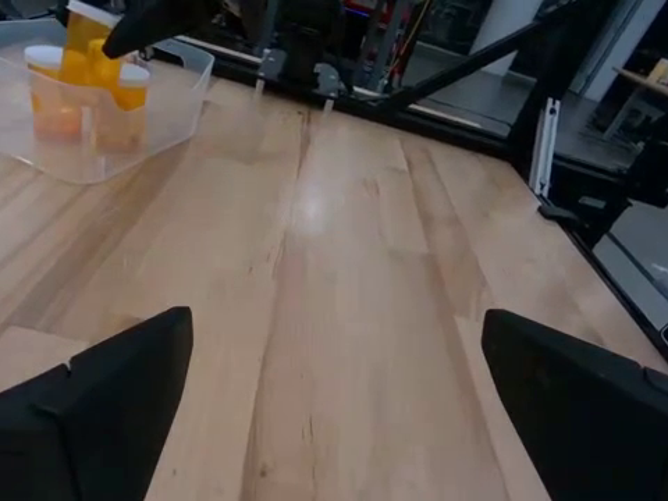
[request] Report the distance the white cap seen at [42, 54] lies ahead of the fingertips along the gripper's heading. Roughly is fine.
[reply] 0.30 m.
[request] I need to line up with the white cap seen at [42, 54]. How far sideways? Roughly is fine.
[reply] Left: 0.23 m.
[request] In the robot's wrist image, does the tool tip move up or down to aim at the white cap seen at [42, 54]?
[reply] Up.
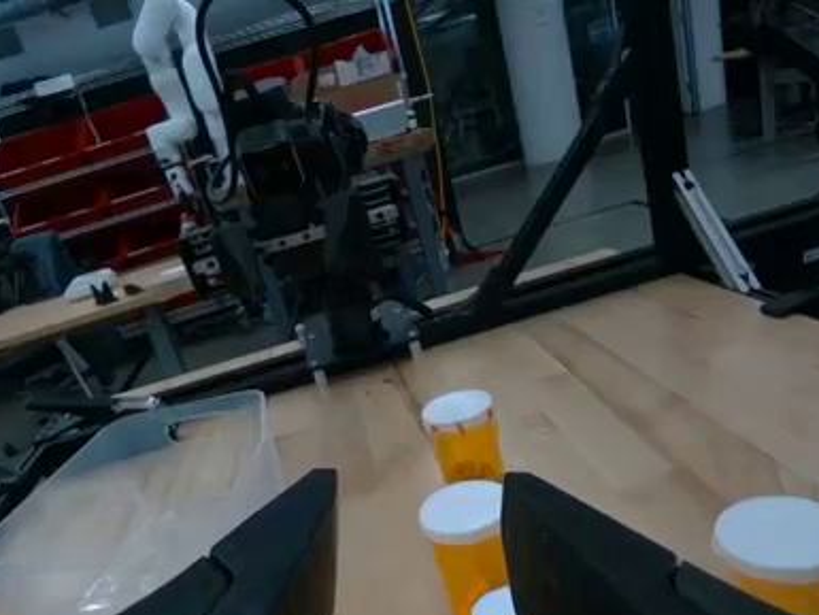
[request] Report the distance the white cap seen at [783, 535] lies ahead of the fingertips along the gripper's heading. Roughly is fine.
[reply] 0.12 m.
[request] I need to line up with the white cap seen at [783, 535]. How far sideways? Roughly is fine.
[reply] Right: 0.14 m.
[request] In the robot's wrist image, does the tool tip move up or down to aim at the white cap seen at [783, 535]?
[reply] Down.
